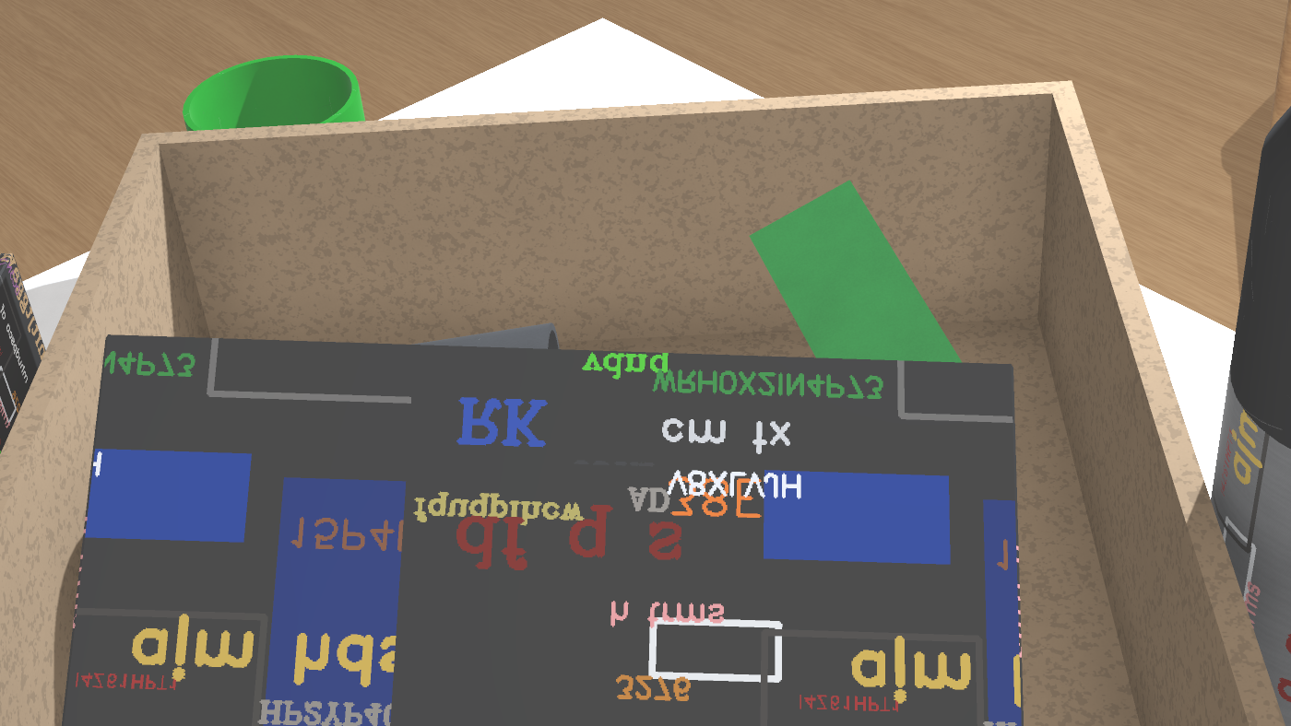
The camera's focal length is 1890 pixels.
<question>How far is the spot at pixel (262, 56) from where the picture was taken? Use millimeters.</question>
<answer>2821 millimeters.</answer>
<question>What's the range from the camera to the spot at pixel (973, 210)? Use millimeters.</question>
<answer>826 millimeters.</answer>
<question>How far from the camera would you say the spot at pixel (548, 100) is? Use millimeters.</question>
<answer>1059 millimeters.</answer>
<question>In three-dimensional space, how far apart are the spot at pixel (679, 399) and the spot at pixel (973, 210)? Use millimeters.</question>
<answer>330 millimeters.</answer>
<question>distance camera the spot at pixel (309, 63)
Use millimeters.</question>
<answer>911 millimeters.</answer>
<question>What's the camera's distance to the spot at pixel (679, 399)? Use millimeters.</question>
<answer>534 millimeters.</answer>
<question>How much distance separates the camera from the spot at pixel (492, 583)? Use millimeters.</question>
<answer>518 millimeters.</answer>
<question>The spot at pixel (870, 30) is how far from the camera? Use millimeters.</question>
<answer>2743 millimeters.</answer>
